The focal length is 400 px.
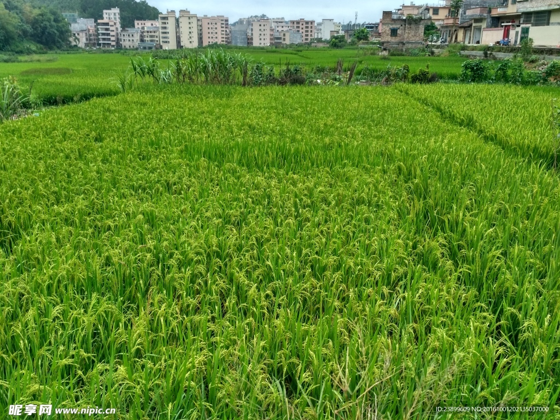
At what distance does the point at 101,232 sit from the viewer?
282cm

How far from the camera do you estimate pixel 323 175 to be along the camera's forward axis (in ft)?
13.3

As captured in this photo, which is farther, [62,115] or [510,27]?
[510,27]

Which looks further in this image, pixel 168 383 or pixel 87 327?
pixel 87 327

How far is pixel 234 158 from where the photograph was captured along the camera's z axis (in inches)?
180

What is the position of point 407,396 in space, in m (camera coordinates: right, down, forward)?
(0.49, 0.72, 1.53)

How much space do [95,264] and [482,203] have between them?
9.75 ft

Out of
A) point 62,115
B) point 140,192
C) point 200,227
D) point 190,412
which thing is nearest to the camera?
point 190,412

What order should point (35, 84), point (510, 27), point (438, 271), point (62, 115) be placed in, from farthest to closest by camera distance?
1. point (510, 27)
2. point (35, 84)
3. point (62, 115)
4. point (438, 271)

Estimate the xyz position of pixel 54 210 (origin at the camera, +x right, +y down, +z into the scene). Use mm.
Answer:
(-1781, 6, 3145)

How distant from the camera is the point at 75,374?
65.7 inches

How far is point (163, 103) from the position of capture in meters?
7.97

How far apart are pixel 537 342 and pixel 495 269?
2.05ft

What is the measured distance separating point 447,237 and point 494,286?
2.39 ft

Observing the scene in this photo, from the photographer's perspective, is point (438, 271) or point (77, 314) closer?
point (77, 314)

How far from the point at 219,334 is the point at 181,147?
3.57 meters

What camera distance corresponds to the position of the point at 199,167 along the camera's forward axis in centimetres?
434

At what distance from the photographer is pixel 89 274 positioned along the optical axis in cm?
223

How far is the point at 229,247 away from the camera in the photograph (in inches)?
104

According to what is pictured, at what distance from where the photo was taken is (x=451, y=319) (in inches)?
79.9

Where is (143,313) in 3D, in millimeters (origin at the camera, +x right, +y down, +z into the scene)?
(-642, 485, 1861)

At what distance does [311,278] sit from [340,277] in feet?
0.60

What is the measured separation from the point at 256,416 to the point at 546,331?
4.66ft
